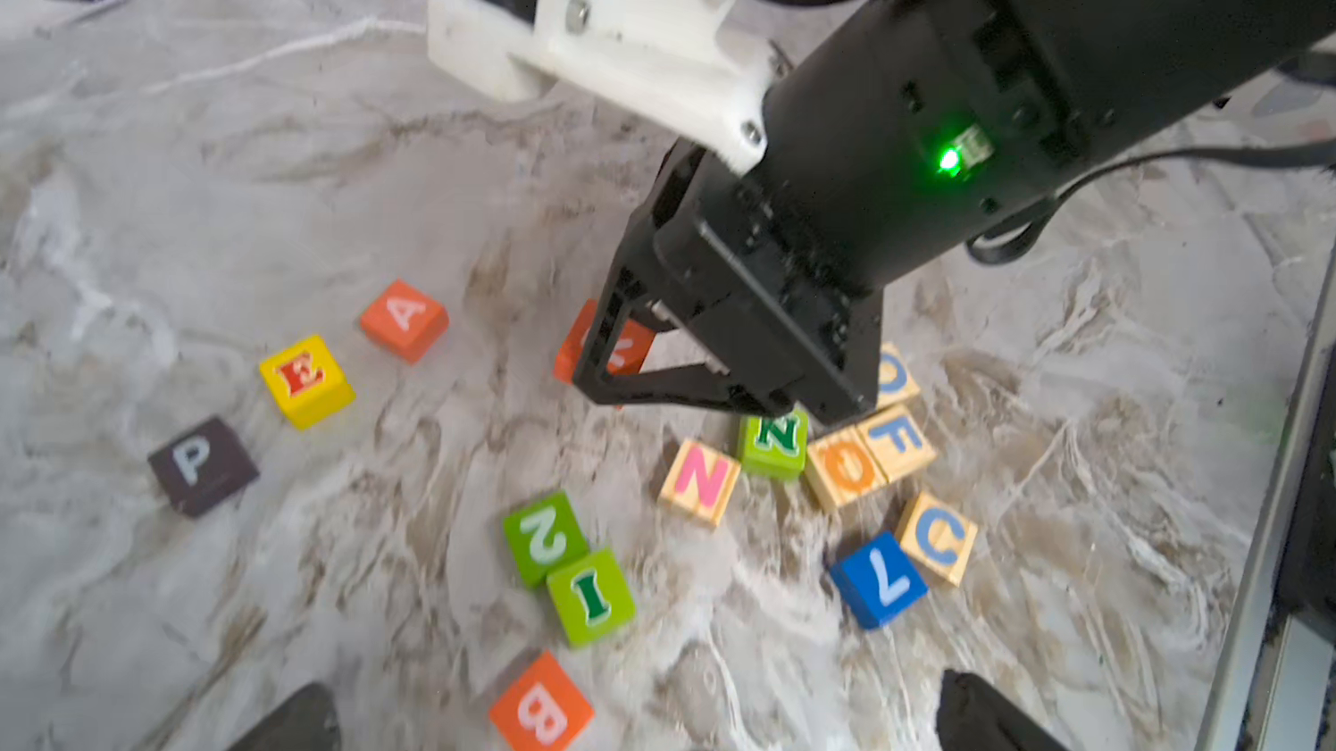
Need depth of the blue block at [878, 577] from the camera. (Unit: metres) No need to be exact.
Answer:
0.26
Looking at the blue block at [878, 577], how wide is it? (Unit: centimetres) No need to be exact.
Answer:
3
